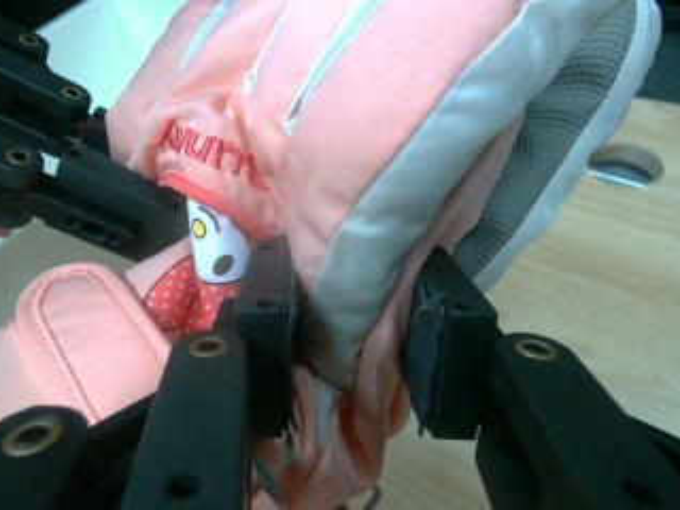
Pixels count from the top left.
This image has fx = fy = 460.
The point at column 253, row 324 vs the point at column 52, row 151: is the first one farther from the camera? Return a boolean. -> false
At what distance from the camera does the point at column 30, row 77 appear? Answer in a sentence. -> Its depth is about 118 mm.
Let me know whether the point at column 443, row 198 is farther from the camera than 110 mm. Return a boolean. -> false
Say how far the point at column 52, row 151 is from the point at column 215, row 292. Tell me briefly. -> Around 71 mm.
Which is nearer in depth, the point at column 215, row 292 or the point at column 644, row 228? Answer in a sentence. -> The nearer one is the point at column 215, row 292.
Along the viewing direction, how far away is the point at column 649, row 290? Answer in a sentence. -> Its depth is about 302 mm.
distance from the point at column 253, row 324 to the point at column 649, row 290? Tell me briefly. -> roughly 308 mm
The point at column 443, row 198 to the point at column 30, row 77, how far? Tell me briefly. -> Around 115 mm.
